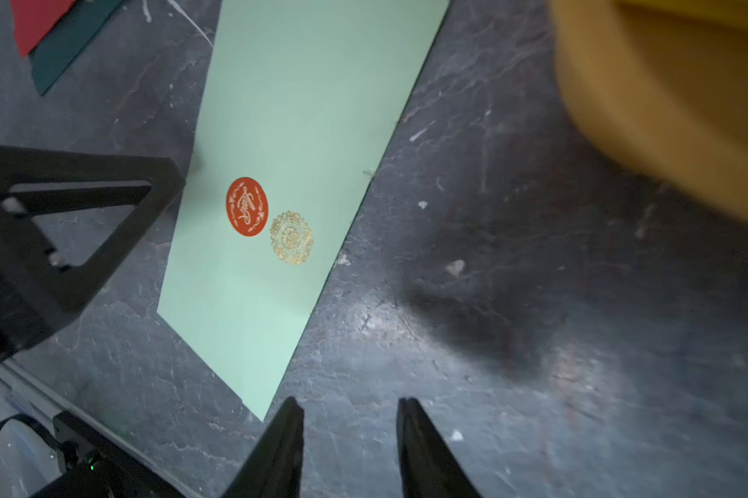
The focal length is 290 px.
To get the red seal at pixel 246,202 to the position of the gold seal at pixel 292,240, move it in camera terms 2.7 cm to the right, 1.9 cm down and 0.9 cm back.
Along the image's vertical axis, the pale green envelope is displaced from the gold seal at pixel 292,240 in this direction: up.
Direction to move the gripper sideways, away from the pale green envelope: right.
